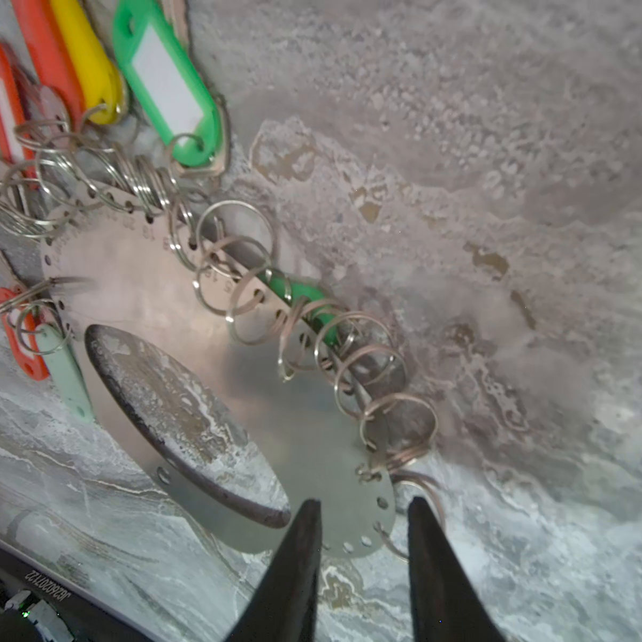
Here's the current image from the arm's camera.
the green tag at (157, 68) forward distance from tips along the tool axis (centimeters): 6
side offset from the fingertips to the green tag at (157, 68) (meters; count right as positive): -0.06
